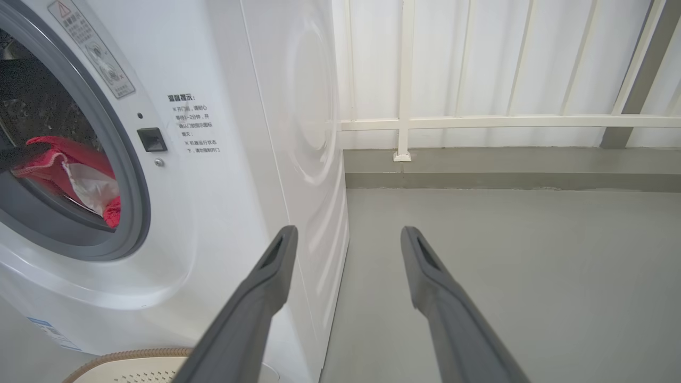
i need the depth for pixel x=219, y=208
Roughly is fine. 25 centimetres
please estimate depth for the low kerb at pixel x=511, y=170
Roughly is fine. 101 centimetres
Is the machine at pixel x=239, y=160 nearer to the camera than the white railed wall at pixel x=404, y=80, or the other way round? The machine
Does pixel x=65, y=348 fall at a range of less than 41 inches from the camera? Yes
